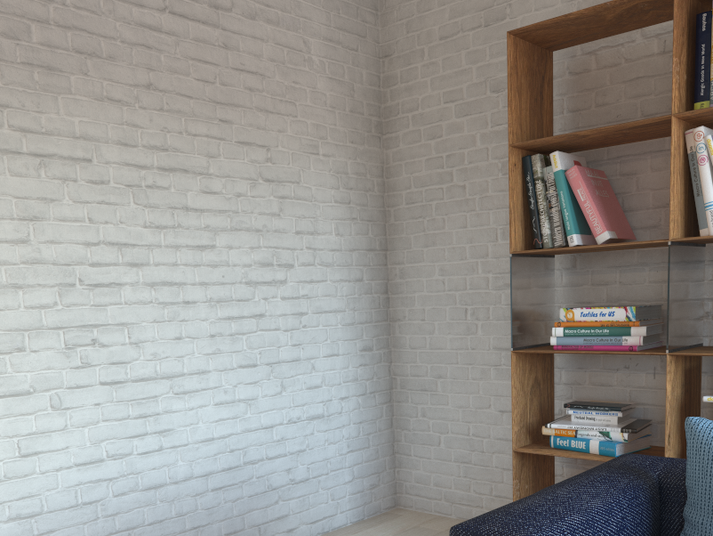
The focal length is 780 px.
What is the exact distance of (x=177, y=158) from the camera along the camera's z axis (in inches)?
130

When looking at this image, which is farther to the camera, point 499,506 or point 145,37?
point 499,506

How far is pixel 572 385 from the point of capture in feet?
11.4

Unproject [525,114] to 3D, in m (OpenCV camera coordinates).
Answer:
(0.70, -0.62, 3.35)

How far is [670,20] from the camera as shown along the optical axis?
326 centimetres

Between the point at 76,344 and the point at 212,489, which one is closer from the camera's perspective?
the point at 76,344

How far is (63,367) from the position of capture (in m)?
2.85

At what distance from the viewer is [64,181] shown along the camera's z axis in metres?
2.93

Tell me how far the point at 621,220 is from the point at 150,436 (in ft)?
6.90

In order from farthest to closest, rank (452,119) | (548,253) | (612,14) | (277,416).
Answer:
(452,119), (277,416), (548,253), (612,14)

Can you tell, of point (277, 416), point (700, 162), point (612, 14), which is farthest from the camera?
point (277, 416)

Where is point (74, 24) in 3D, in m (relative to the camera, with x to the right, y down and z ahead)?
(-1.00, -0.84, 3.03)

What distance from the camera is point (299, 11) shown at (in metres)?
3.86

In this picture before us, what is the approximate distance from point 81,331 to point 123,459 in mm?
520

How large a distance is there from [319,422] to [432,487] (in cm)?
76

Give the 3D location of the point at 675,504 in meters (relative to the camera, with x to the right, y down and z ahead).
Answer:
(0.93, 0.68, 2.15)

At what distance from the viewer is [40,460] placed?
2.75 meters

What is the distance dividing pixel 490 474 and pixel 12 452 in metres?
2.21

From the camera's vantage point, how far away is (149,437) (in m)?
3.08

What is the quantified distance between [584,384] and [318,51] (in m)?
1.99

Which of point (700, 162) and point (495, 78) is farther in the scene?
point (495, 78)

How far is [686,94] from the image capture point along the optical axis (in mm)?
2902

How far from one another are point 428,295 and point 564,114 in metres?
1.08
